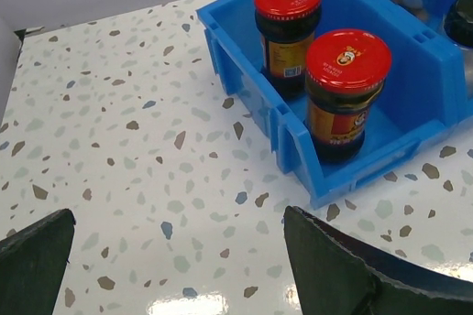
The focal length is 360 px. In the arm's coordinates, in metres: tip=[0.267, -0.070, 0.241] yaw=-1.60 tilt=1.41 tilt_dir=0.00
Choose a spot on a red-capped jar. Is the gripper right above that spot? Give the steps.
Red-capped jar: at (346, 60)
Where the gripper would land: (241, 307)
Offset right in the picture ≈ 0.112 m
Offset up in the picture ≈ 0.157 m
Picture right, in the arm's axes = (cos(yaw), sin(yaw)) = (cos(-1.60), sin(-1.60)) = (-0.029, -1.000)
Picture up, in the arm's axes = (-sin(yaw), cos(yaw)) = (1.000, -0.029)
Move = offset right × picture right + offset up × picture up = 0.112 × (-0.029, -1.000) + 0.157 × (1.000, -0.029) = (0.154, -0.117) m
Target = tip + move = (0.267, -0.070) + (0.154, -0.117) = (0.421, -0.187) m
Length of the move = √(0.154² + (-0.117)²) = 0.193 m
Lined up (within 0.02 m)? 0.193 ≥ 0.02, so no
